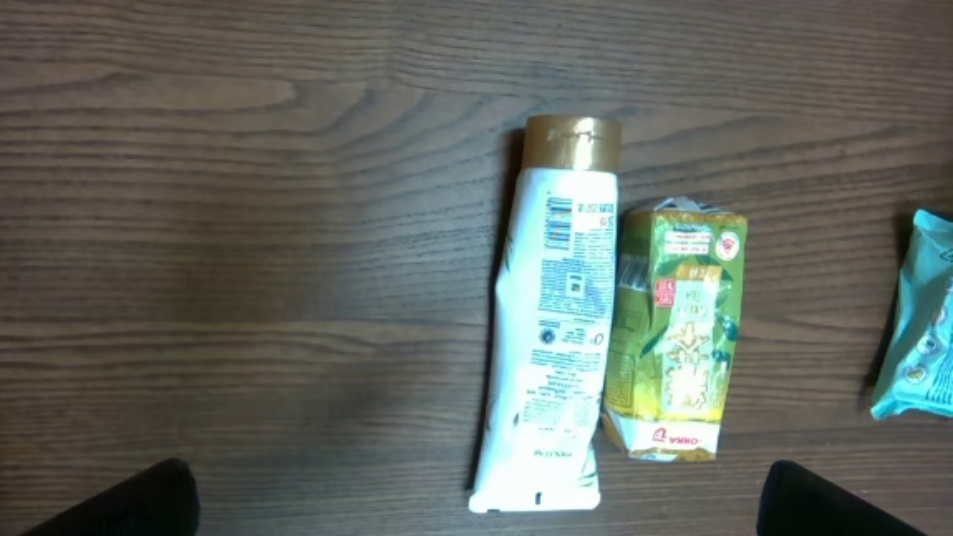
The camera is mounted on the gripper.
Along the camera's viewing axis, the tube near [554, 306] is 26.9 cm out.
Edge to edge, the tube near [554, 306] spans 5.9 cm.
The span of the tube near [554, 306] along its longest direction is 20.4 cm.
